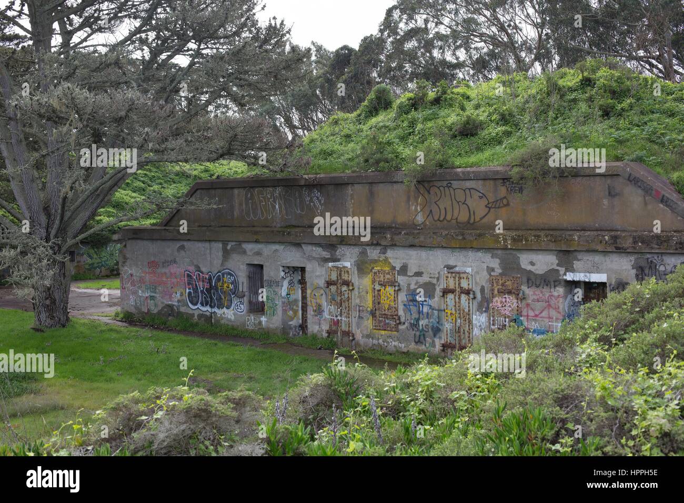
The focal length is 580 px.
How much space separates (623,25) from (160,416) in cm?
3217

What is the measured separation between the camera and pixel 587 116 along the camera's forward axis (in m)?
16.2

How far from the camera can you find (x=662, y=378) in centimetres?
570

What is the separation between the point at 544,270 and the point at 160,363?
9.96 meters

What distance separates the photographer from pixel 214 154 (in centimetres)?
1734

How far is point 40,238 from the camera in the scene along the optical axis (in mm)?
18469

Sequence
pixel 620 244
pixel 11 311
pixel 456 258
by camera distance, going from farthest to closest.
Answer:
1. pixel 11 311
2. pixel 456 258
3. pixel 620 244

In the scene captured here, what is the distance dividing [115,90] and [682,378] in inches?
648

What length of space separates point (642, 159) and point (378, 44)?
88.9ft

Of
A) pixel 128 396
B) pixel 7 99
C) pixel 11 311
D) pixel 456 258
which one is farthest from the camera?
pixel 11 311

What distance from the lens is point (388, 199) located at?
16.3 m

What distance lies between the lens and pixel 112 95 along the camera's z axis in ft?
52.1

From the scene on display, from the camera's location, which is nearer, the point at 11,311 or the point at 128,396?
the point at 128,396

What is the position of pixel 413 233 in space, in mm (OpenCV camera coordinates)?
(1880, -475, 15305)

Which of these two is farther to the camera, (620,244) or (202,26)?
(202,26)

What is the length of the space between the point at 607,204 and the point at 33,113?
14.7 metres

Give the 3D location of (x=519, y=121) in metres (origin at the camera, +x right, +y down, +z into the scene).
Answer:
(5.26, -3.84, 17.31)

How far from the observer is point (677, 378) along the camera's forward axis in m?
5.38

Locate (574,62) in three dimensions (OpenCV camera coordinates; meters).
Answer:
(12.27, -9.99, 30.88)

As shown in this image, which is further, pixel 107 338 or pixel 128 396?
pixel 107 338

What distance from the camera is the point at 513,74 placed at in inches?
841

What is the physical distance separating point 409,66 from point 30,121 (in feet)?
80.4

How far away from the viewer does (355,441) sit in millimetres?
5805
